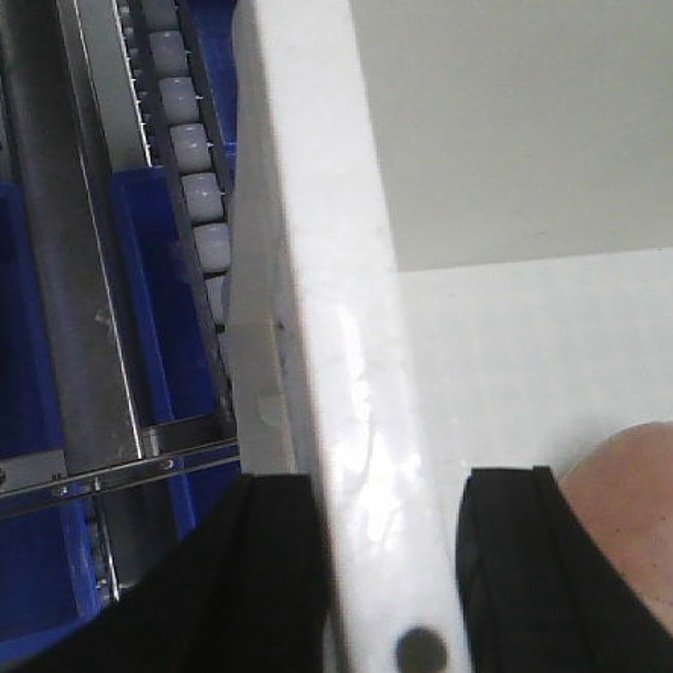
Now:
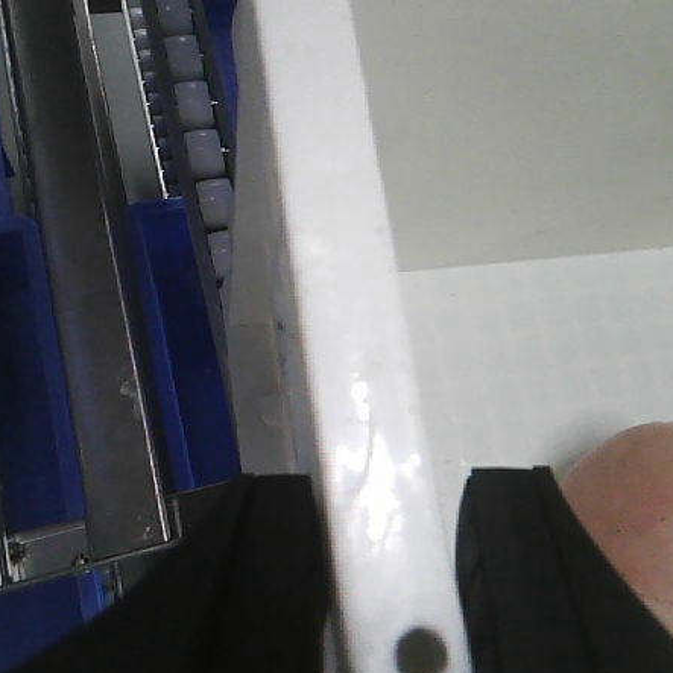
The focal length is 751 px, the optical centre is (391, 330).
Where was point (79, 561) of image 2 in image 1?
[57, 479]
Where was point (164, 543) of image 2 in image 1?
[139, 460]
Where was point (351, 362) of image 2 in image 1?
moved
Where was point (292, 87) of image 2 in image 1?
moved
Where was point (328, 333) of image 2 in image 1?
moved
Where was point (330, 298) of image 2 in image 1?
moved
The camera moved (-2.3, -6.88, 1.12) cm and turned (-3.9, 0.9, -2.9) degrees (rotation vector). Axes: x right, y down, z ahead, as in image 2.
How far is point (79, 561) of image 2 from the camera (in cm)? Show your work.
Same point in image 1: (57, 479)
Lens distortion: small
Corrected for the turn = (57, 479) rotated by (3.9, -0.9, 2.9) degrees = (40, 410)
Parallax in y = 410 - 561 = -151 px
Pixels from centre = 410 - 330 = 80 px
Depth = (focal length * move down - pixels from centre * move ahead) / parallax = (751 * (-6.88) - 80 * 1.12) / (-151) = (-5166.88 - 89.6) / (-151) = -5256.48 / (-151) = 34.8 cm
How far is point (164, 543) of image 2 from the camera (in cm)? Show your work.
Same point in image 1: (139, 460)
Lens distortion: small
Corrected for the turn = (139, 460) rotated by (3.9, -0.9, 2.9) degrees = (123, 395)
Parallax in y = 395 - 543 = -148 px
Pixels from centre = 395 - 330 = 65 px
Depth = (focal length * move down - pixels from centre * move ahead) / parallax = (751 * (-6.88) - 65 * 1.12) / (-148) = (-5166.88 - 72.8) / (-148) = -5239.68 / (-148) = 35.4 cm
